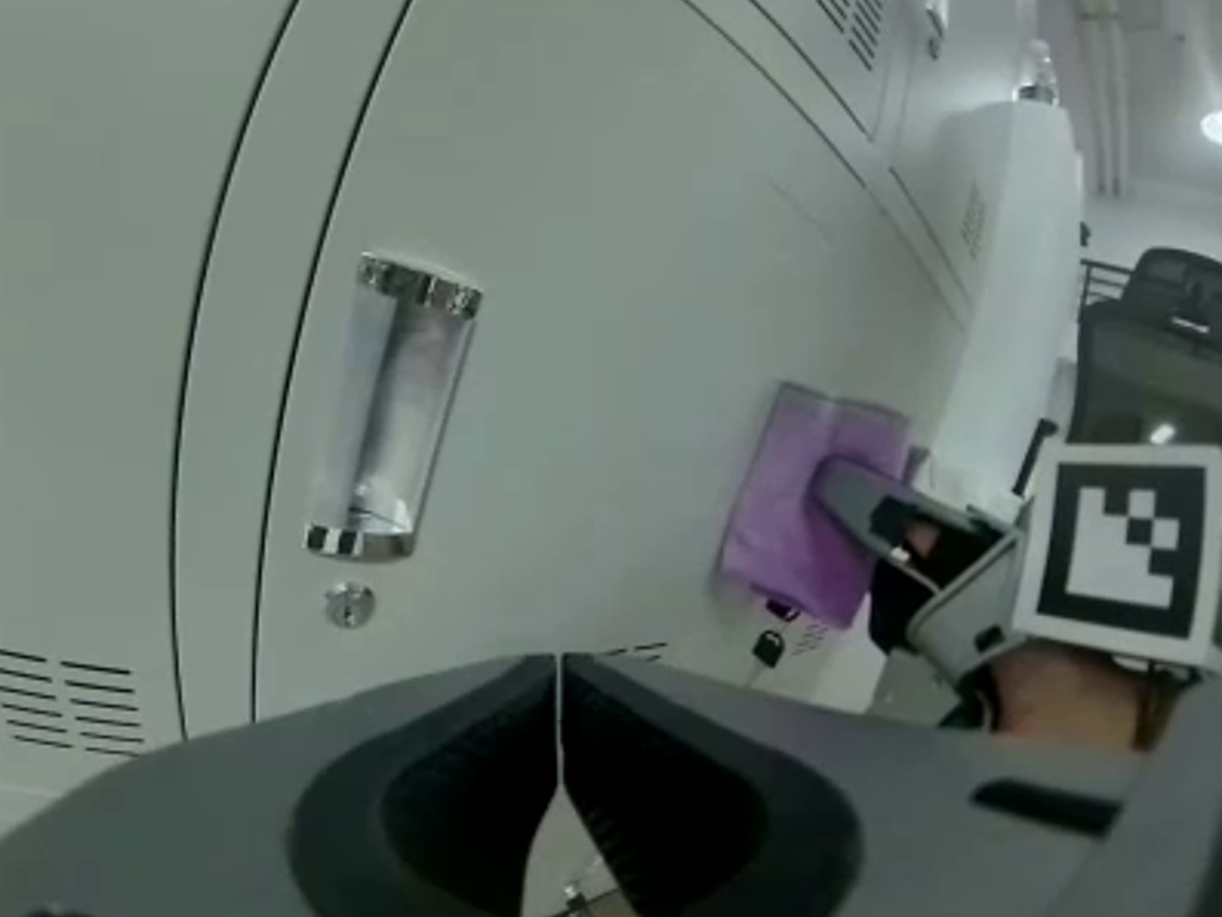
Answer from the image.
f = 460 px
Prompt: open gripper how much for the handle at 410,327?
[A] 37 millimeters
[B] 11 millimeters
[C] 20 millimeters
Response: A

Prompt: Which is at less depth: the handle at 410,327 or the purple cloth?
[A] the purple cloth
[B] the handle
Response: B

